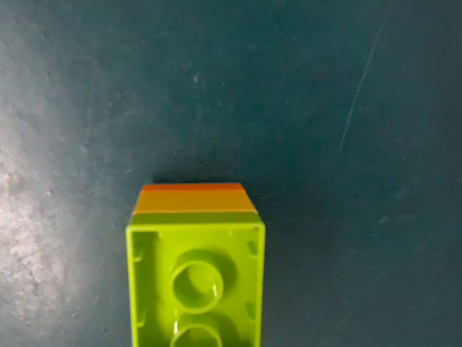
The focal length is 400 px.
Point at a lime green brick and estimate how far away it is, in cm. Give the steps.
Location: (193, 253)
Edges: (130, 286), (262, 284)
Size in pixels = √((262 - 130)² + (286 - 284)²) = 132 px
True size ≈ 3.3 cm
Depth = focal length · true size / size in pixels = 400 · 3.3 / 132 = 10.0 cm
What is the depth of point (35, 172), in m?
0.130
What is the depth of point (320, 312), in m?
0.149
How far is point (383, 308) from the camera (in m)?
0.150
